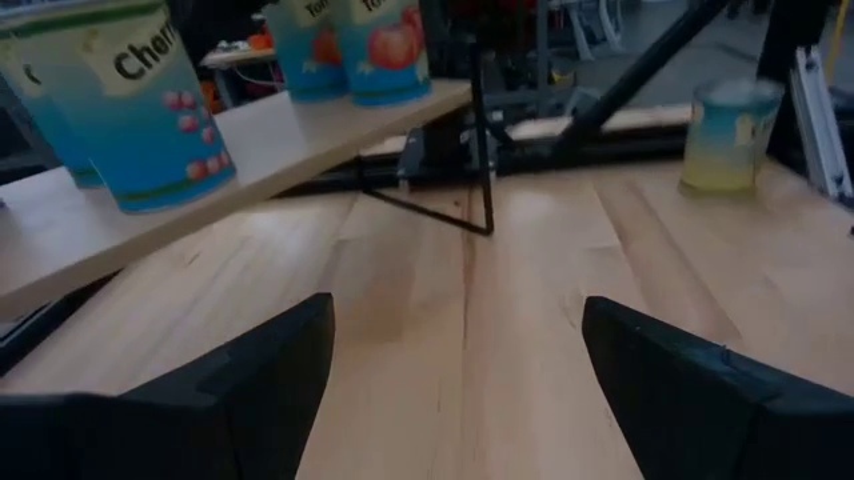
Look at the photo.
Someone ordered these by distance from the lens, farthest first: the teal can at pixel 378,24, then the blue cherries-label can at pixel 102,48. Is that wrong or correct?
correct
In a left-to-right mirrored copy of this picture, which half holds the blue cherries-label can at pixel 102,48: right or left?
right
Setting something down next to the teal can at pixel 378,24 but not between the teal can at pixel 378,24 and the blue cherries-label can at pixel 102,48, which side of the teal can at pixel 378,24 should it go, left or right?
right
